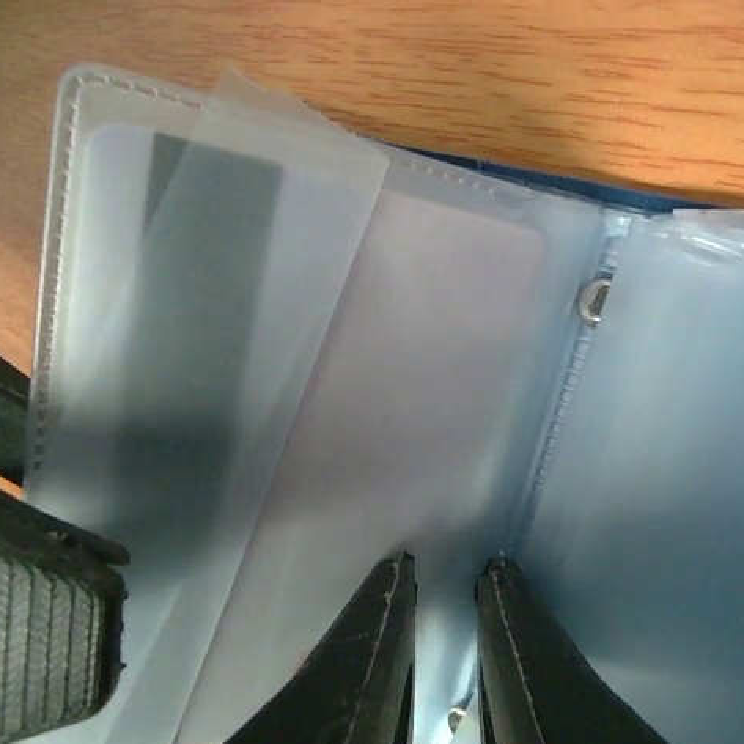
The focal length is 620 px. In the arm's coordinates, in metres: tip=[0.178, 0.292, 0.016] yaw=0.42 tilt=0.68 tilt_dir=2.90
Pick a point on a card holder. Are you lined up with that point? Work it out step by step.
Card holder: at (707, 463)
Where the gripper would land if lowered vertically: (446, 592)
Gap right in the picture ≈ 0.037 m
Gap up in the picture ≈ 0.024 m
Picture right, in the arm's axes = (cos(yaw), sin(yaw)) = (cos(0.42), sin(0.42)) = (0.913, 0.408)
Picture up, in the arm's axes = (-sin(yaw), cos(yaw)) = (-0.408, 0.913)
Move = gap right × picture right + gap up × picture up = 0.037 × (0.913, 0.408) + 0.024 × (-0.408, 0.913) = (0.024, 0.037) m
Target = tip + move = (0.178, 0.292) + (0.024, 0.037) = (0.202, 0.329) m
Distance to move = √(0.024² + 0.037²) = 0.044 m
Lined up (within 0.02 m)? 0.044 ≥ 0.02, so no
